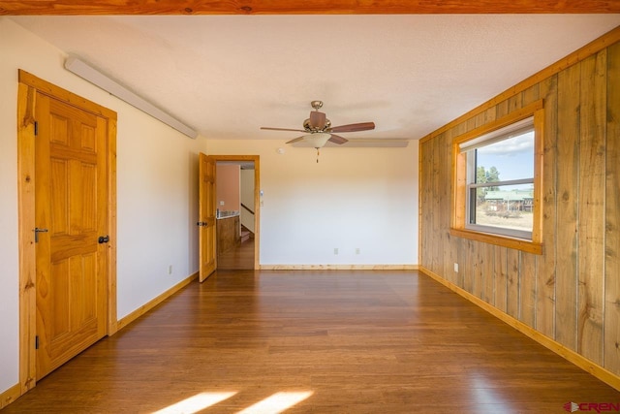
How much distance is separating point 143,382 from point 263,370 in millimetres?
832

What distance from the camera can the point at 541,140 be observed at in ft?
7.65

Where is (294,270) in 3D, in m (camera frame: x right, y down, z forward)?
(-0.29, 1.17, 4.79)

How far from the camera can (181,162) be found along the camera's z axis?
12.8 ft

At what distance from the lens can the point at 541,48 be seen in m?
1.97

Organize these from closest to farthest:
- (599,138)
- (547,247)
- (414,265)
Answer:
(599,138) < (547,247) < (414,265)

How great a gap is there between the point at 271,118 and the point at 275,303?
8.07ft

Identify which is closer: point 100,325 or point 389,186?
point 100,325

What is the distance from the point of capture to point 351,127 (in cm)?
287

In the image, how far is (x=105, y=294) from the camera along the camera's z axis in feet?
7.93

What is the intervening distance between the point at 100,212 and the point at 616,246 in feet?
13.1

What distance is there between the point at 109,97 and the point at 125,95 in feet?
0.49

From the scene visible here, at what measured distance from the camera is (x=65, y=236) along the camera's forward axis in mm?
2014

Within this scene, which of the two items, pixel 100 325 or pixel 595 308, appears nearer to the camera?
pixel 595 308

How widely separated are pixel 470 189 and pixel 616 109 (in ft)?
6.28

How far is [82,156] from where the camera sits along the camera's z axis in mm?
2164

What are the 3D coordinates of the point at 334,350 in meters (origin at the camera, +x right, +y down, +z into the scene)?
(0.21, 1.22, 2.22)

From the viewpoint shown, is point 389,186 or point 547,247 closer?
point 547,247

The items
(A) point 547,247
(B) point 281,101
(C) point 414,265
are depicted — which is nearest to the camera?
(A) point 547,247

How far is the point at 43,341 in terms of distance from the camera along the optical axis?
1.85 m

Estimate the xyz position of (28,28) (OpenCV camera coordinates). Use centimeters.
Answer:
(-188, -119, 175)

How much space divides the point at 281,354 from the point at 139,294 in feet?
5.98

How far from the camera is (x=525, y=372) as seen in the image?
6.39 ft
